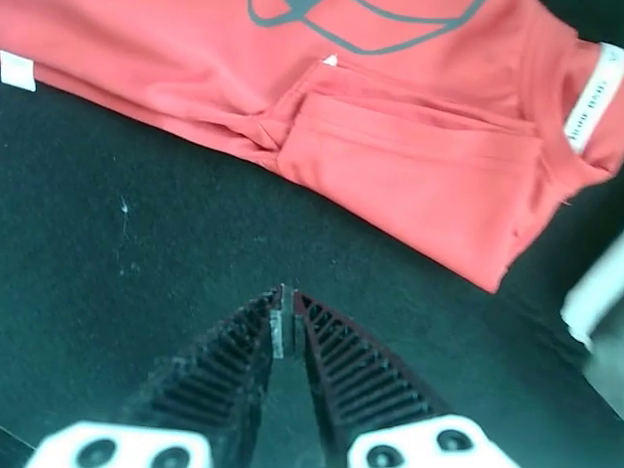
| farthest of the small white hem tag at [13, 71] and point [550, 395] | point [550, 395] |
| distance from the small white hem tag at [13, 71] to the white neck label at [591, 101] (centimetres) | 28 |
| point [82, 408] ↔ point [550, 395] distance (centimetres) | 28 |
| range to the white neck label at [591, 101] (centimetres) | 22 |
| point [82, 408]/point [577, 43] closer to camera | point [577, 43] |
